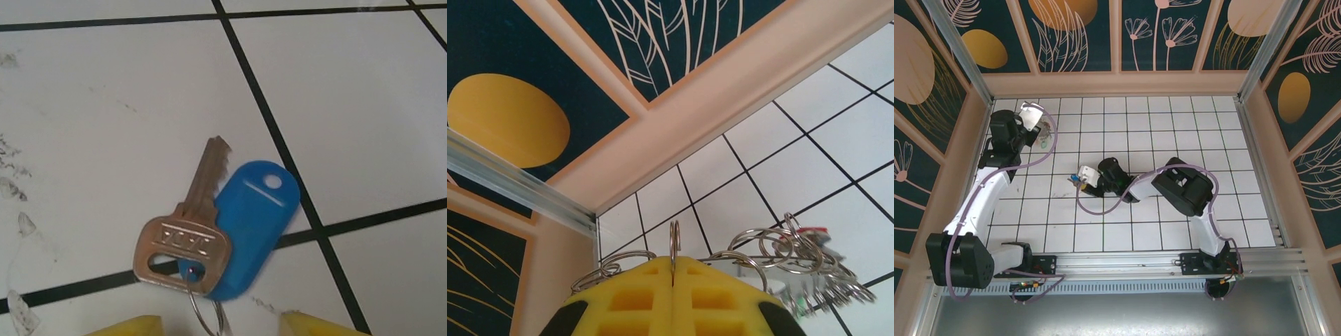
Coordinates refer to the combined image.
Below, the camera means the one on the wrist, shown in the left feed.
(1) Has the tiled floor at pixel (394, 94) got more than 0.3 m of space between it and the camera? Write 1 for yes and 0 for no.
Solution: 0
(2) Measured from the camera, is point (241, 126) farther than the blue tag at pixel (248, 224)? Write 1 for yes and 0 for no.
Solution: 1
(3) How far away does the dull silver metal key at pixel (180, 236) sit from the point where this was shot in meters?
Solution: 0.109
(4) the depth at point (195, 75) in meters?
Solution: 0.146
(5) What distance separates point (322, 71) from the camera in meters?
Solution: 0.161
